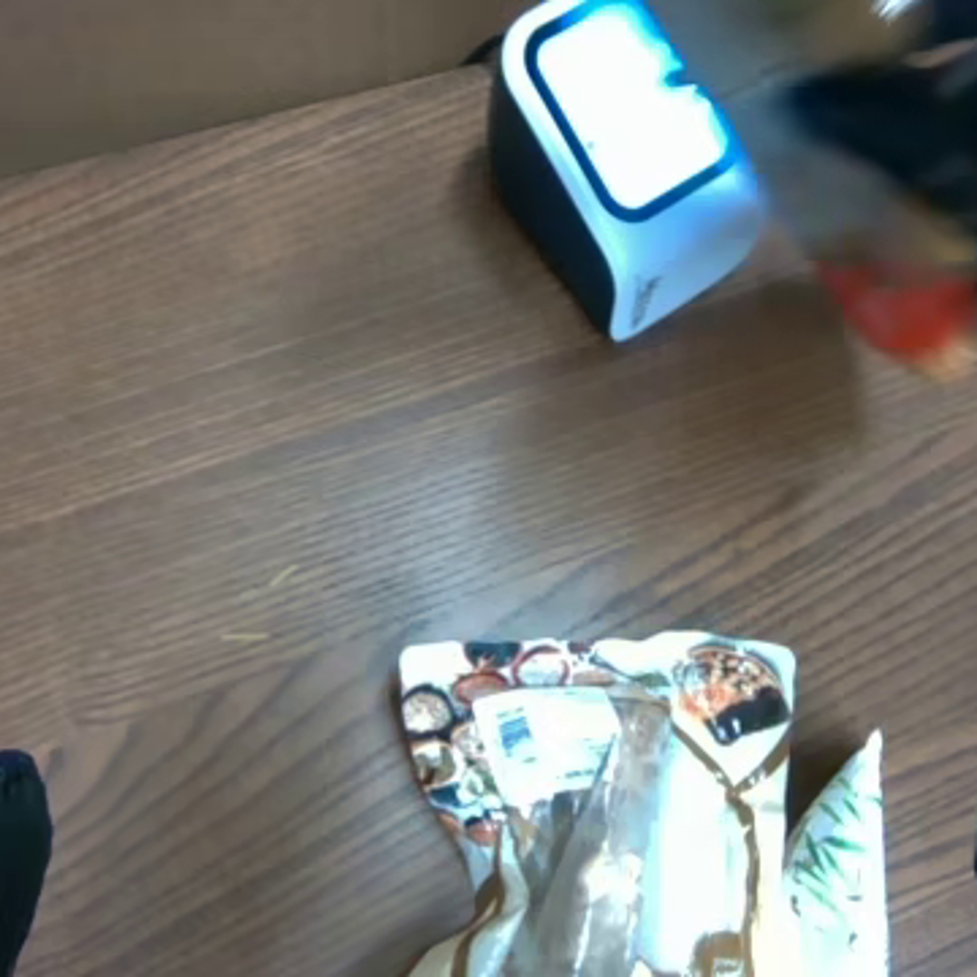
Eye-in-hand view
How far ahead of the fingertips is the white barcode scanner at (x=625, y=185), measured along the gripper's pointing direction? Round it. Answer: 12 inches.
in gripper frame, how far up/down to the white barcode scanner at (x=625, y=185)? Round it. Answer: 1 inch up.
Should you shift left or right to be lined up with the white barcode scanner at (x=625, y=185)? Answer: Right.
